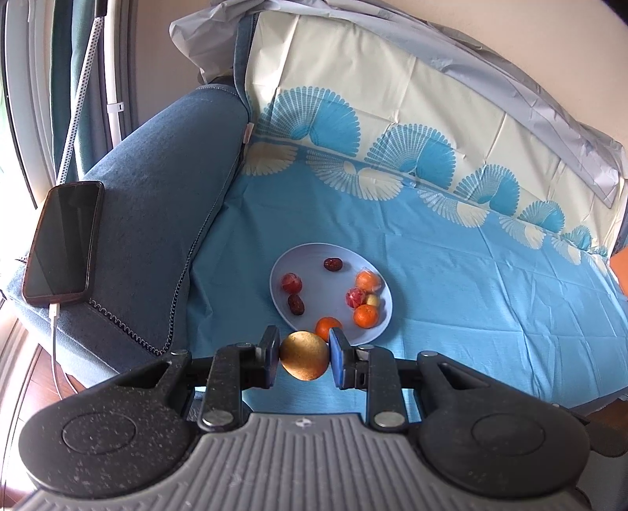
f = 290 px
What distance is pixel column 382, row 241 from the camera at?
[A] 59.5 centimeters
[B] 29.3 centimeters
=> [A]
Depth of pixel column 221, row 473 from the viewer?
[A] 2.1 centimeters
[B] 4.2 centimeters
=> [B]
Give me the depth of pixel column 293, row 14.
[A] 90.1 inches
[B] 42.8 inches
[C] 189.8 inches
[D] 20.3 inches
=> [D]
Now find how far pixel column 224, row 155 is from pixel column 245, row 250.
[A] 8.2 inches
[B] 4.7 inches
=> [A]
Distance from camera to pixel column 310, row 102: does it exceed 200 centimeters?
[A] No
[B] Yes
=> [A]
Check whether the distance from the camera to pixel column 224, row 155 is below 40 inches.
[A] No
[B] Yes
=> [B]
